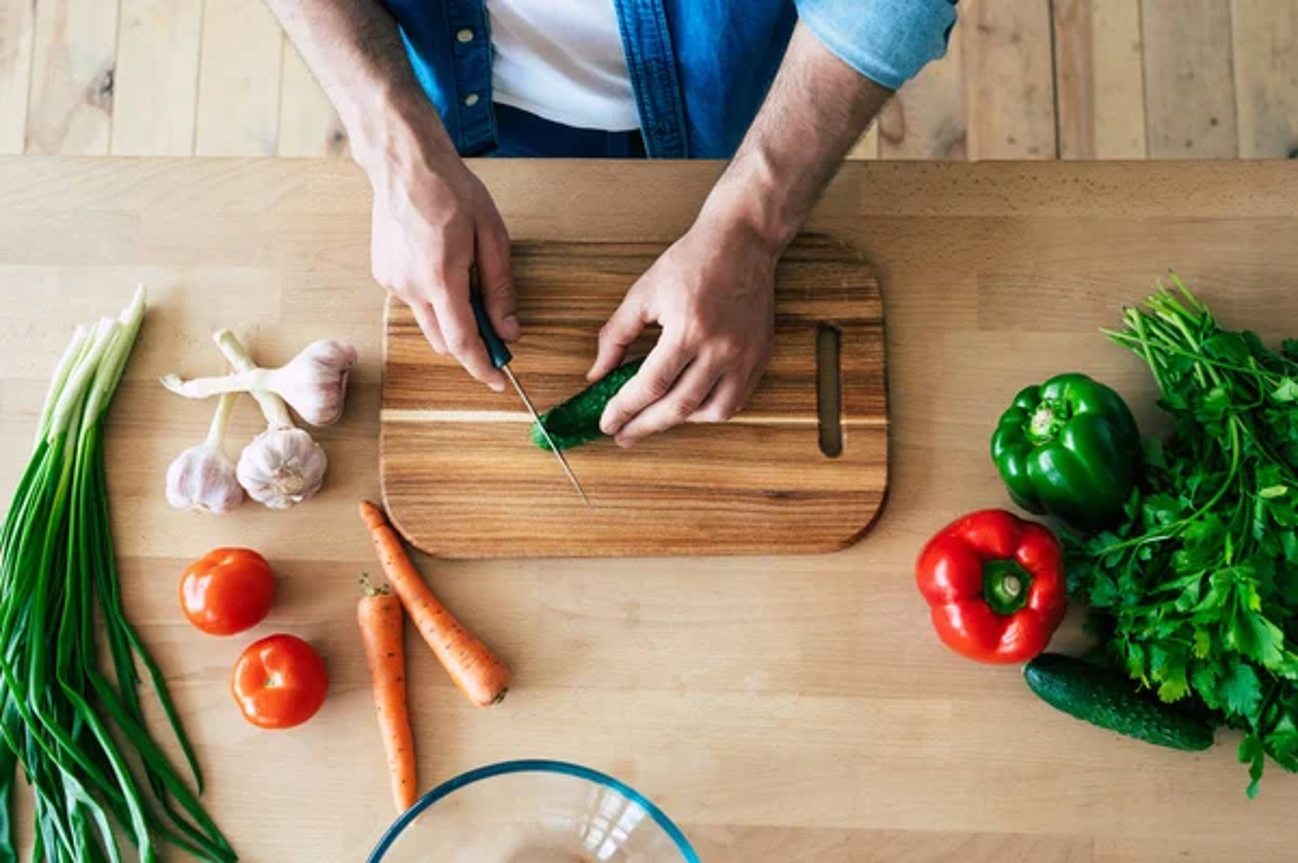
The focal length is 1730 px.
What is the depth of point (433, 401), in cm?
123.4
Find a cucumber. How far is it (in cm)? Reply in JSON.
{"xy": [1113, 704], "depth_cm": 115.9}
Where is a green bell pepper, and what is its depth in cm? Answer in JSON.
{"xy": [1069, 450], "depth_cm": 116.8}
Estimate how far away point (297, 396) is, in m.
1.220
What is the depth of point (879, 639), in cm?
121.7
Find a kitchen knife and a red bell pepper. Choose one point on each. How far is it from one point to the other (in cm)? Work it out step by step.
Kitchen knife: pixel (502, 364), depth ≈ 119.4 cm
Red bell pepper: pixel (994, 587), depth ≈ 117.1 cm
Gap in the image plane ≈ 36.6 cm
Depth gap = 119.4 − 117.1 = 2.3 cm
Distance = √(gap in the image plane² + depth gap²) = √(36.6² + 2.3²) = 36.7 cm
